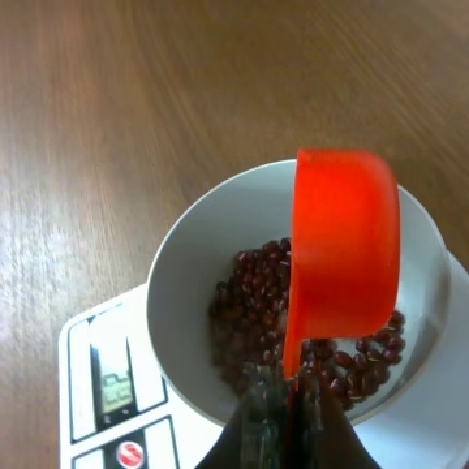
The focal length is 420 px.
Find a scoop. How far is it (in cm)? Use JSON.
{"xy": [347, 219], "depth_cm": 10.2}
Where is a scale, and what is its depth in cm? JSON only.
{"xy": [130, 427], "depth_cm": 20.7}
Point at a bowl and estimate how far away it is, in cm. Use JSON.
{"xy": [237, 216], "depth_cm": 20.7}
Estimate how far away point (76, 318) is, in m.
0.251
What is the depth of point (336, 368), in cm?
18.2
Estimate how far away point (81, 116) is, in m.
0.388
